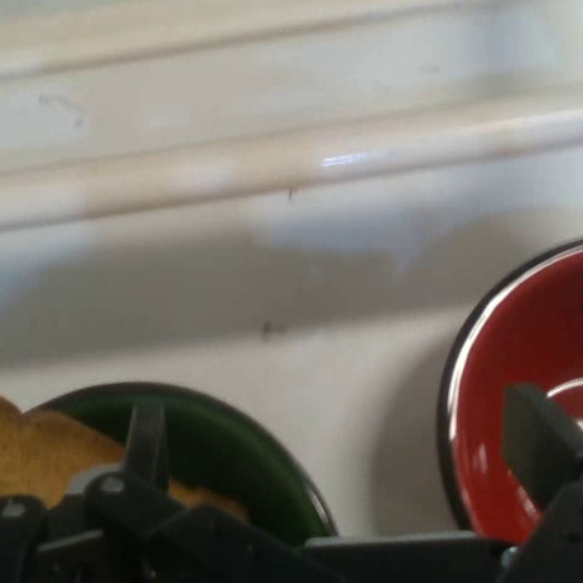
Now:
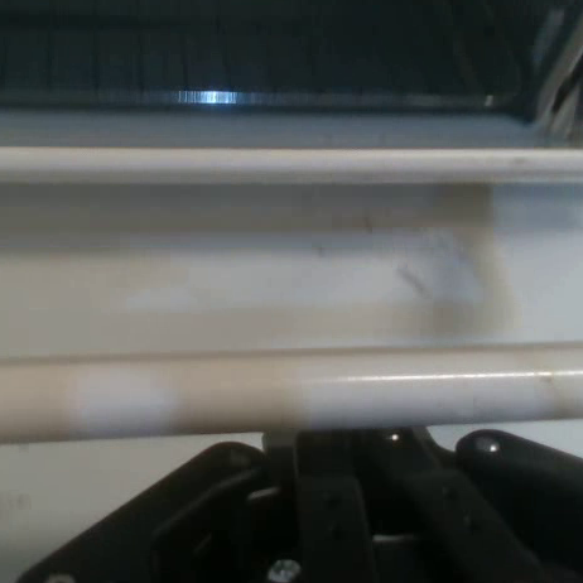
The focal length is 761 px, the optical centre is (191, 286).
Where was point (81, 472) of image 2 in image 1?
[129, 143]
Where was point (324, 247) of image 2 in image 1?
out of view
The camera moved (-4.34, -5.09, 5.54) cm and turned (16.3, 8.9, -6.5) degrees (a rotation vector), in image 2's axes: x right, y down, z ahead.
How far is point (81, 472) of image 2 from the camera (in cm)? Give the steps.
Match in image 1: (129, 143)
Lens distortion: small
Corrected for the turn = (129, 143) rotated by (-16.3, -8.9, 6.5) degrees = (13, 348)
Disparity in y = 348 - 472 = -124 px
Pixels from centre = 348 - 286 = 62 px
Depth = (focal length × move down - pixels from centre × move ahead) / disparity = (761 × (-5.09) - 62 × 5.54) / (-124) = (-3873.49 - 343.48) / (-124) = -4216.97 / (-124) = 34.0 cm
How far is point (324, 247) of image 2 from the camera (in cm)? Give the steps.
Match in image 1: out of view, so can't triangulate
Depth by eye ≈ 42.3 cm
